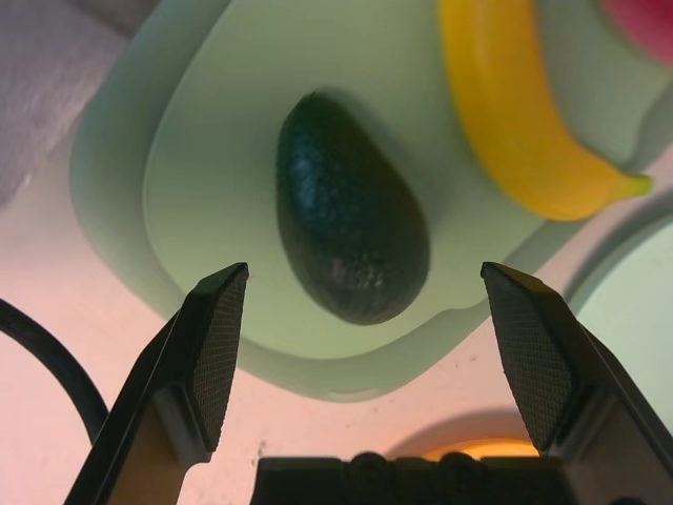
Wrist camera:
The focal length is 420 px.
distance from camera to the avocado at column 351, row 222: 5.9 inches
farther from camera (point column 298, row 217 vs point column 201, row 425): point column 298, row 217
extra camera distance point column 462, row 447 compared to point column 512, row 332: 5.7 inches
more distant of point column 593, row 445 / point column 363, row 241: point column 363, row 241
measured depth of point column 541, row 315: 3.7 inches
